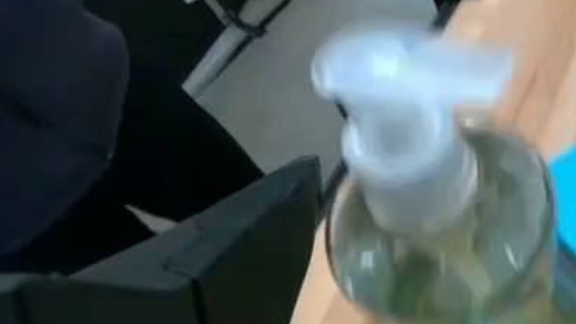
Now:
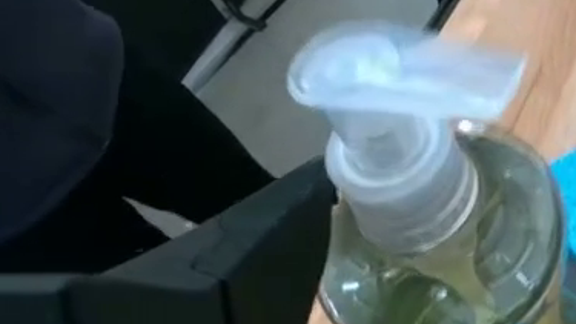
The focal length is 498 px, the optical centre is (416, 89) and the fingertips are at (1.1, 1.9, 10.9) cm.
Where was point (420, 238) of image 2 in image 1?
[425, 220]
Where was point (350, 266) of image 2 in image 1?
[365, 243]
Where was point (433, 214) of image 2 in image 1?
[437, 198]
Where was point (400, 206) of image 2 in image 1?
[408, 189]
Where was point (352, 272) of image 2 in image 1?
[367, 249]
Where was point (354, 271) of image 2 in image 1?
[368, 248]
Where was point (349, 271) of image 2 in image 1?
[364, 248]
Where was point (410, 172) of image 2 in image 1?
[417, 159]
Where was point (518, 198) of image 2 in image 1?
[512, 187]
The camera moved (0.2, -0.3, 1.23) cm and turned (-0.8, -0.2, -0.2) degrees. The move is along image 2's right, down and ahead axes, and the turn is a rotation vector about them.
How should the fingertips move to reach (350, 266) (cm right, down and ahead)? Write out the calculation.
Match in image 1: (365, 243)
Lens distortion: small
With the camera's turn undone = (365, 243) rotated by (0.8, 0.2, 0.2) degrees = (366, 235)
Shift in y = 235 - 266 = -31 px
Pixels from centre = 235 - 89 = 146 px
Depth = (focal length · move down - pixels from centre · move ahead) / shift = (498 · (-0.3) - 146 · 1.23) / (-31) = (-149.4 - 179.58) / (-31) = -328.98 / (-31) = 10.6 cm
Right of the camera = (x - centre x) · depth / focal length = (350 - 416) · 10.6 / 498 = -1.4 cm
Down from the camera = (y - centre y) · depth / focal length = (266 - 89) · 10.6 / 498 = 3.8 cm
From the fingertips = (right, down, depth) - fingertips = (-1.4, 3.8, 10.6) - (1.1, 1.9, 10.9) = (-2.5, 1.9, -0.3) cm
Would closing now pinch that exact spot? maybe
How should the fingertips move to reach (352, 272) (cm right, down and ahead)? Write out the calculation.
Match in image 1: (367, 249)
Lens distortion: small
With the camera's turn undone = (367, 249) rotated by (0.8, 0.2, 0.2) degrees = (368, 241)
Shift in y = 241 - 272 = -31 px
Pixels from centre = 241 - 89 = 152 px
Depth = (focal length · move down - pixels from centre · move ahead) / shift = (498 · (-0.3) - 152 · 1.23) / (-31) = (-149.4 - 186.96) / (-31) = -336.36 / (-31) = 10.9 cm
Right of the camera = (x - centre x) · depth / focal length = (352 - 416) · 10.9 / 498 = -1.4 cm
Down from the camera = (y - centre y) · depth / focal length = (272 - 89) · 10.9 / 498 = 4.0 cm
From the fingertips = (right, down, depth) - fingertips = (-1.4, 4.0, 10.9) - (1.1, 1.9, 10.9) = (-2.5, 2.1, 0.0) cm
Would closing now pinch that exact spot? no
